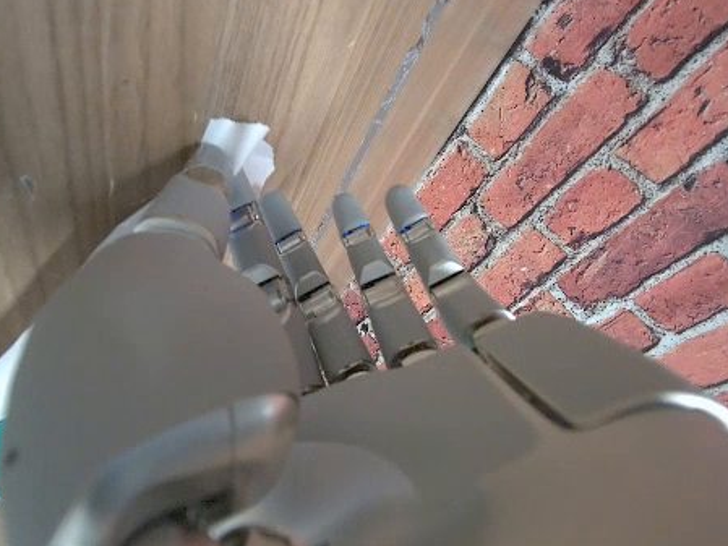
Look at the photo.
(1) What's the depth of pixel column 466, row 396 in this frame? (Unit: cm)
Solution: 6.3
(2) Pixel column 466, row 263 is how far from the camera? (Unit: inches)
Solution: 22.1
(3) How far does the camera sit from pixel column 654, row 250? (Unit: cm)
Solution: 46.2
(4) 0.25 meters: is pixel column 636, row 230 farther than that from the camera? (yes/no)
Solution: Yes.
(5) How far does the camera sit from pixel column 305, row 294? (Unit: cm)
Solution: 13.0
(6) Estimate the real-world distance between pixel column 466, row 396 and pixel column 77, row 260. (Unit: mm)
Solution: 116
